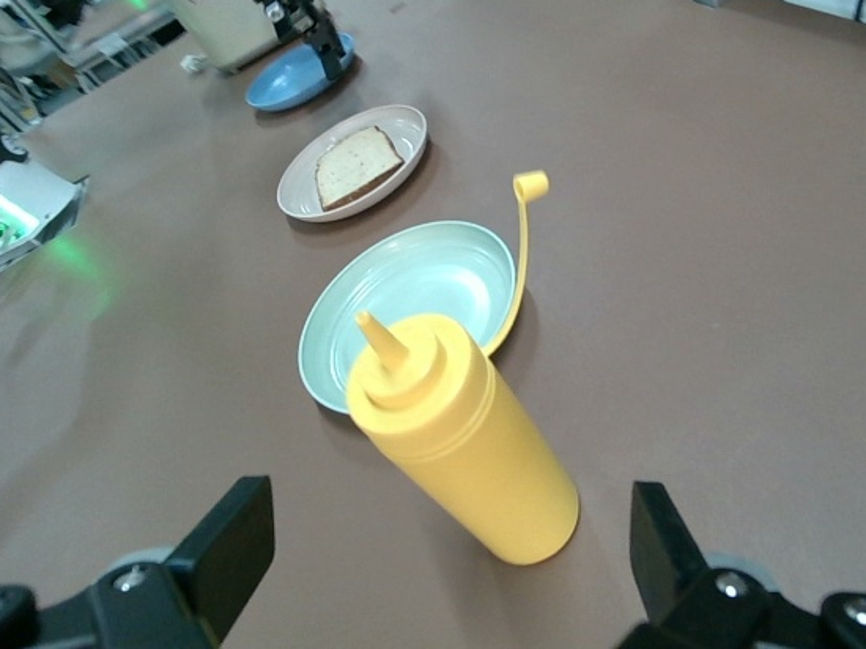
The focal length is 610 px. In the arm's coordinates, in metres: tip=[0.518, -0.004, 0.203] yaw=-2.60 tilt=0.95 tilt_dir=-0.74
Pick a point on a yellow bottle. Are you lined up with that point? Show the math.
Yellow bottle: at (465, 437)
Where the gripper would land if it went straight down: below the image
Error right in the image ≈ -0.026 m
Error up in the image ≈ 0.054 m
Image right, in the arm's axes = (cos(yaw), sin(yaw)) = (cos(-2.60), sin(-2.60)) = (-0.857, -0.516)
Image up, in the arm's axes = (-sin(yaw), cos(yaw)) = (0.516, -0.857)
Move = error right × image right + error up × image up = -0.026 × (-0.857, -0.516) + 0.054 × (0.516, -0.857) = (0.050, -0.033) m
New position = tip + move = (0.518, -0.004) + (0.050, -0.033) = (0.568, -0.037) m
Length of the move = √(0.050² + (-0.033)²) = 0.060 m
Lined up (within 0.02 m)? 0.060 ≥ 0.02, so no
